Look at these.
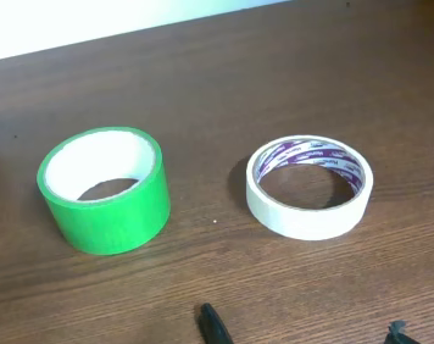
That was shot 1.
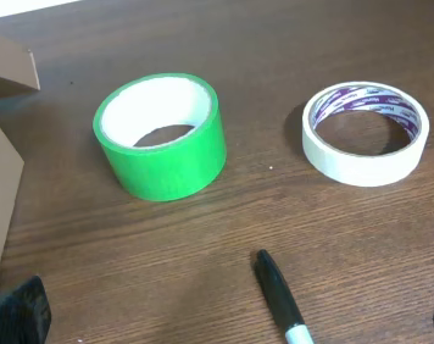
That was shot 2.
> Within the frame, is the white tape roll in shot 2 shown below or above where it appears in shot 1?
above
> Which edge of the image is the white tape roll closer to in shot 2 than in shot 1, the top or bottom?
top
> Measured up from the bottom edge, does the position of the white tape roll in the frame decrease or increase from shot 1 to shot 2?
increase
